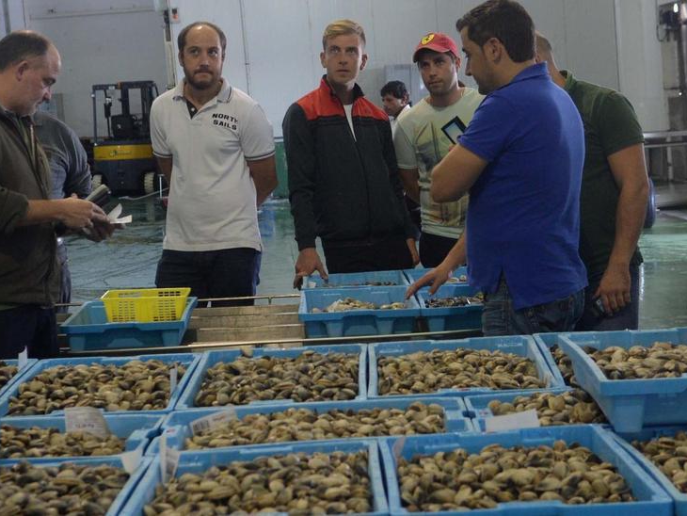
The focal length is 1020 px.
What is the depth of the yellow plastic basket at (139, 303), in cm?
311.7
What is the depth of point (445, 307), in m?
3.102
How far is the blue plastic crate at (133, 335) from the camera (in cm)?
302.1
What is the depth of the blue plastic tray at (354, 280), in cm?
367.4
